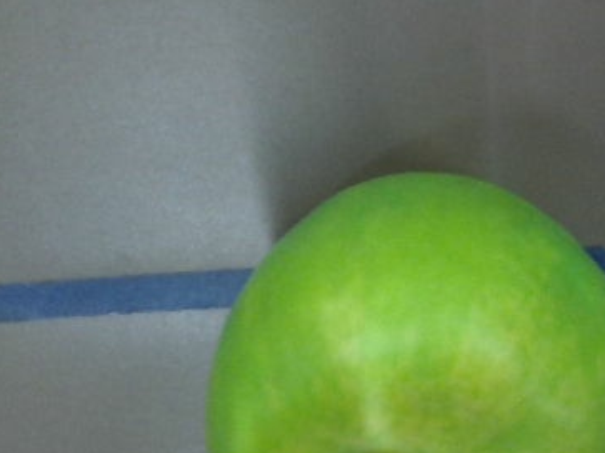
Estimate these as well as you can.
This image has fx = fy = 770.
Depth to point x=439, y=74, please. roughly 153 mm
Need the closer of point x=85, y=422 and point x=399, y=15 to the camera. point x=399, y=15
Out of point x=12, y=297 and point x=597, y=285, which one is the farther away? point x=12, y=297
Range to point x=105, y=293? roughly 182 mm
